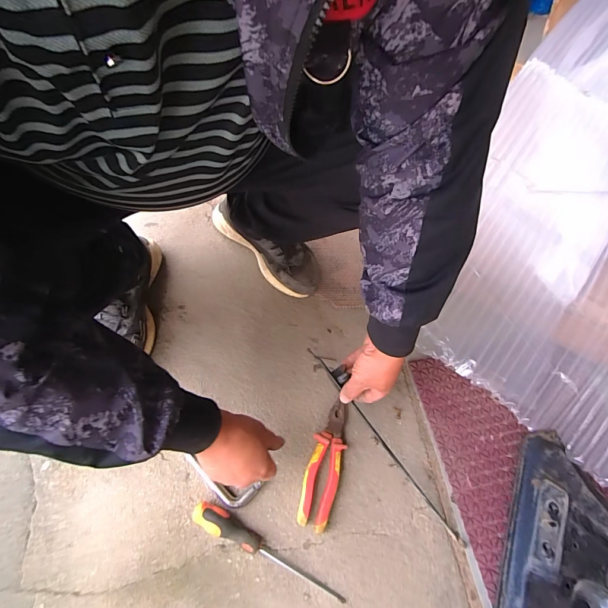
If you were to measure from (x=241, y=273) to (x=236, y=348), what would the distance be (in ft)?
0.568

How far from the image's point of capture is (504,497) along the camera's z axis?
23.15 inches

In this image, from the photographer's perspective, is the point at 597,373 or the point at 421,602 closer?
the point at 421,602

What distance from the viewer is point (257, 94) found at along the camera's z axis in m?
0.237

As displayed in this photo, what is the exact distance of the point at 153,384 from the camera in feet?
1.081

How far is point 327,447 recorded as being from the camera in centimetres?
59.2

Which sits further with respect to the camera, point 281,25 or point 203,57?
point 203,57

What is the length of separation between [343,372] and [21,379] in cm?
43.1

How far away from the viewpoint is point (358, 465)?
1.965ft

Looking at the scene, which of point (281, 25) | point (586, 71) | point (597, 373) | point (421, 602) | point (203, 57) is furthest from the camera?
point (586, 71)

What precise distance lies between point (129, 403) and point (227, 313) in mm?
412

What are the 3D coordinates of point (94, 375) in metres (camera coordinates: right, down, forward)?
(-0.169, 0.058, 0.269)

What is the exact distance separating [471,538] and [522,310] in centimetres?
38.9

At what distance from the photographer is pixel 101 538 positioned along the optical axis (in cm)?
50.4

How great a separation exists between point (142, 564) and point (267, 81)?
63.3cm

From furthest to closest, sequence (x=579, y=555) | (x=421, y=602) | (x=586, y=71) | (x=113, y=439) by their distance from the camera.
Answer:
(x=586, y=71)
(x=421, y=602)
(x=579, y=555)
(x=113, y=439)

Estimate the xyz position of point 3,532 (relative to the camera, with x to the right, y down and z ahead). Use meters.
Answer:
(-0.461, 0.350, 0.510)

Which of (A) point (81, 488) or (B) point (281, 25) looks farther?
(A) point (81, 488)

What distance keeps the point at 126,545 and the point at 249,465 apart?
27.2 cm

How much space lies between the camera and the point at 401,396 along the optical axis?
0.667 metres

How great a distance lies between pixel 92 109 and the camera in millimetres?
195

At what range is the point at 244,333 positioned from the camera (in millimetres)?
686

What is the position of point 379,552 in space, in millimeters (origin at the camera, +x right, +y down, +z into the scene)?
(119, 395, 543)
